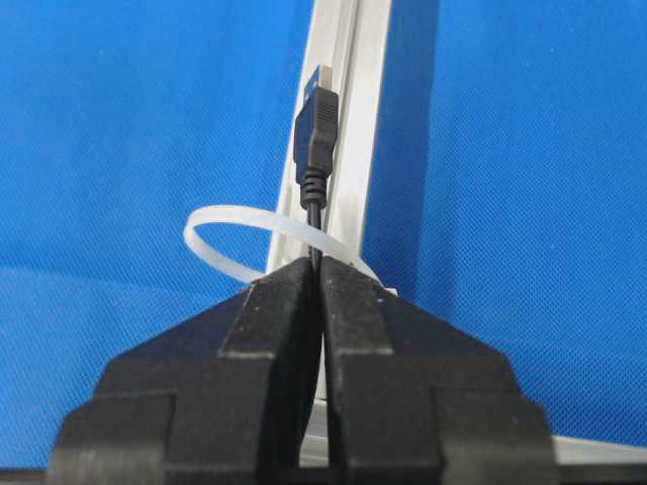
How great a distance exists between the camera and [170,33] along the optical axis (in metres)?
0.282

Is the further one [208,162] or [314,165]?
[208,162]

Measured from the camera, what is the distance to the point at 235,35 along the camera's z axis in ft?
0.928

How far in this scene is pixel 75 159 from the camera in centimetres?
25.6

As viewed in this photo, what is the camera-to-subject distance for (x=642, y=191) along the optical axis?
260mm

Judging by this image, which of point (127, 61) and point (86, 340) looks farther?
point (127, 61)

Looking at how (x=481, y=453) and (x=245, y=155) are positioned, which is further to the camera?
(x=245, y=155)

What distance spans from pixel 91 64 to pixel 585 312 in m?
0.220

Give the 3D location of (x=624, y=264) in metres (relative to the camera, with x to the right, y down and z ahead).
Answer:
(0.115, 0.005, 0.247)

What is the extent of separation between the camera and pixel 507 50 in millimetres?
285

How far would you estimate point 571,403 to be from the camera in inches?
8.84

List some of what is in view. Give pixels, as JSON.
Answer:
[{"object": "wire", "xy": [320, 125]}]

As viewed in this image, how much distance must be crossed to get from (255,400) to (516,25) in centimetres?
26.4

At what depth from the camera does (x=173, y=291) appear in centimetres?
23.5

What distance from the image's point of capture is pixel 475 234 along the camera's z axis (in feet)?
0.818

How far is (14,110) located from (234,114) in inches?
3.47

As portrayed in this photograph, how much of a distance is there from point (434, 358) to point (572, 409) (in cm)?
16.4

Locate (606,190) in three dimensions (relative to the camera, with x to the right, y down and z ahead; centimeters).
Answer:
(11.3, -2.4, 25.9)
